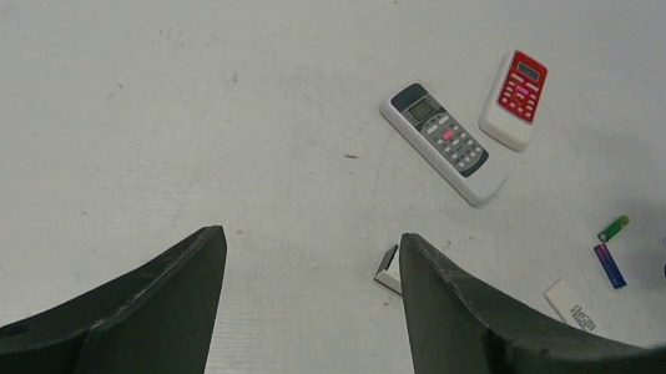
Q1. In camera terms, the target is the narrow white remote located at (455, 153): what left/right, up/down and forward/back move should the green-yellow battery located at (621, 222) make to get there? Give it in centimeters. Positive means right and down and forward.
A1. -17.5, -6.6, -3.5

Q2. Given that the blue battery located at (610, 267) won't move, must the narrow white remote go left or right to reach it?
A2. right

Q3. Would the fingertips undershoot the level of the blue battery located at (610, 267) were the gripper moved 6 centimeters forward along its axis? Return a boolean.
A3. True

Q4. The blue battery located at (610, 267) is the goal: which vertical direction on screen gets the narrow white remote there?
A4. down

